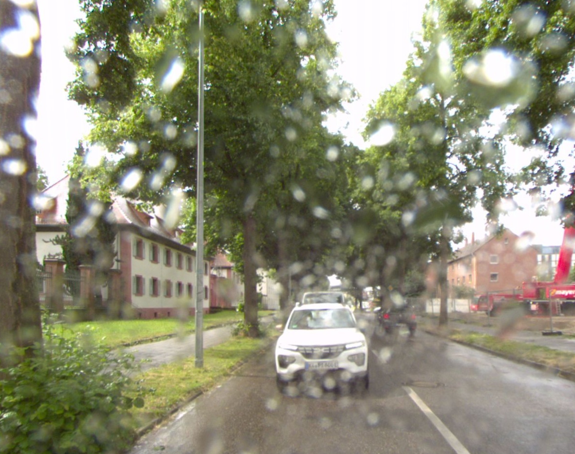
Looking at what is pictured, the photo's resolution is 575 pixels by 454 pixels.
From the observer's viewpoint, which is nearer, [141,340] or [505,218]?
[141,340]

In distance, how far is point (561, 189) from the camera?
10.1 m

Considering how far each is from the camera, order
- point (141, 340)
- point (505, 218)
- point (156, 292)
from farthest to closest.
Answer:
point (156, 292), point (505, 218), point (141, 340)

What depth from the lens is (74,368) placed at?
4.70 metres

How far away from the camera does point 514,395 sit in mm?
6952

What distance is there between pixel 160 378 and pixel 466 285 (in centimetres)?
6344

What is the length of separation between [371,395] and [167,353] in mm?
7737

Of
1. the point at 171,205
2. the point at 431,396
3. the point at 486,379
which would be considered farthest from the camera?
the point at 171,205

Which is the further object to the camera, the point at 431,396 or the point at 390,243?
the point at 390,243

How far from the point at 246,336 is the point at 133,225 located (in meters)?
21.3

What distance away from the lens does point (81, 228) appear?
30.8 m

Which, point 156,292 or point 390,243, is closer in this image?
point 390,243

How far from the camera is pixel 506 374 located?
9.19 meters

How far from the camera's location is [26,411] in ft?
12.2

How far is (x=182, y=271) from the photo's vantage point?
1823 inches

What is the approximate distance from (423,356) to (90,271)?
23.4 m

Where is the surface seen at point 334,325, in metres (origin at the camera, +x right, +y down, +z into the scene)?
(0.94, 1.89, 8.31)

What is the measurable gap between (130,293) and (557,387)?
104ft

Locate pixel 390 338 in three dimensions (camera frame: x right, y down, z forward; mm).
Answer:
(4628, 4925, 18784)

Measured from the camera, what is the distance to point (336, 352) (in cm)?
696

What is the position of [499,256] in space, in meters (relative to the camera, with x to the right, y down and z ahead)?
(32.56, 4.43, 65.22)

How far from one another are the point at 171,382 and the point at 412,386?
466 centimetres

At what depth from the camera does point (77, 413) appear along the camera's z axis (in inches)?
158
